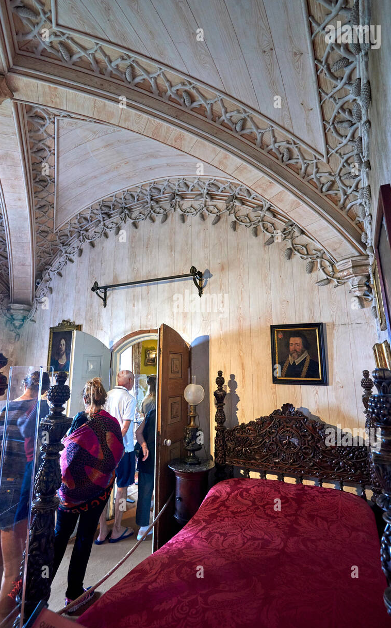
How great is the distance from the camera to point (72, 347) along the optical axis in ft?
13.3

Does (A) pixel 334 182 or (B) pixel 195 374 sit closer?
(A) pixel 334 182

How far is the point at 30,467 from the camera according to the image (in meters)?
1.46

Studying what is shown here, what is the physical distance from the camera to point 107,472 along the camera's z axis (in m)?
2.42

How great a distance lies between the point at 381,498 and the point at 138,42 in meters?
3.07

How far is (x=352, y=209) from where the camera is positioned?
8.96 ft

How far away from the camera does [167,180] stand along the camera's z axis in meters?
4.22

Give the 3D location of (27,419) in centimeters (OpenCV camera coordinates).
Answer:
(-103, 65, 168)

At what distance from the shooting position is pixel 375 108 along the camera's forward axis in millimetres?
1589

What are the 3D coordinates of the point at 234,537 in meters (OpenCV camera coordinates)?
(0.27, 1.54, 1.82)

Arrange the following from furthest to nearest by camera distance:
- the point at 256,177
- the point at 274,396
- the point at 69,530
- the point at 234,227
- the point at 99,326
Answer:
the point at 99,326, the point at 234,227, the point at 274,396, the point at 256,177, the point at 69,530

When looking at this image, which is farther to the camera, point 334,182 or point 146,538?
point 146,538

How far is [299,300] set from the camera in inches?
134

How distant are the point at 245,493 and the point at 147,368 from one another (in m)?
4.95

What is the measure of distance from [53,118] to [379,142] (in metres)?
3.50

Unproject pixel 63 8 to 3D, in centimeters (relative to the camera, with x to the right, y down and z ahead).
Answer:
(-92, -214, 208)

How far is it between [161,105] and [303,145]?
1.28 m

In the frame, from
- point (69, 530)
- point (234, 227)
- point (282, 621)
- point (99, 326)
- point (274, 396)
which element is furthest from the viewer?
point (99, 326)

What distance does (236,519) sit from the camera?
2057 millimetres

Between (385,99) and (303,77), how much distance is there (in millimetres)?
1051

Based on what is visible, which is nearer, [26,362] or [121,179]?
[121,179]

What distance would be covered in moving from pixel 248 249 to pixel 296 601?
344 cm

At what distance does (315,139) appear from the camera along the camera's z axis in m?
2.36
